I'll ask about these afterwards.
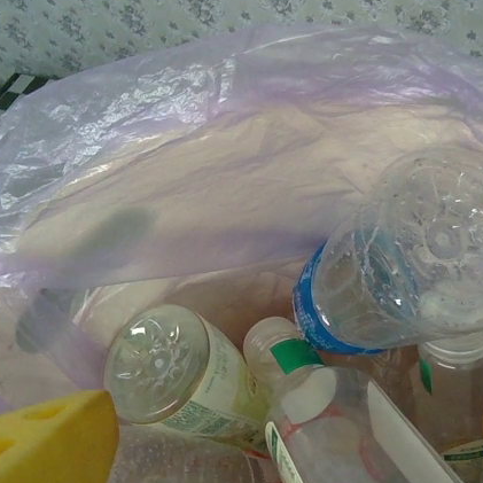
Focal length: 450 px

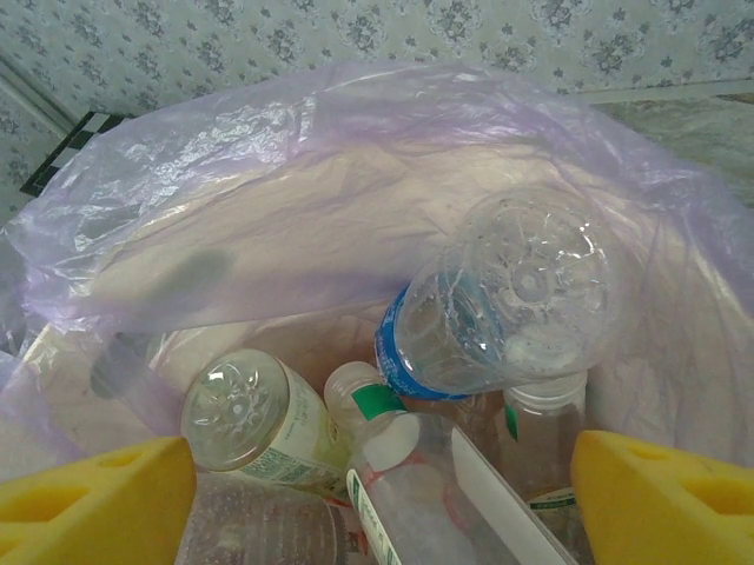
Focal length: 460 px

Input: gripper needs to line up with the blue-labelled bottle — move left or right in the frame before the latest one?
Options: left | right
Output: right
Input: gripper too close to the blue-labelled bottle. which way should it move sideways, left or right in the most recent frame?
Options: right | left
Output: left
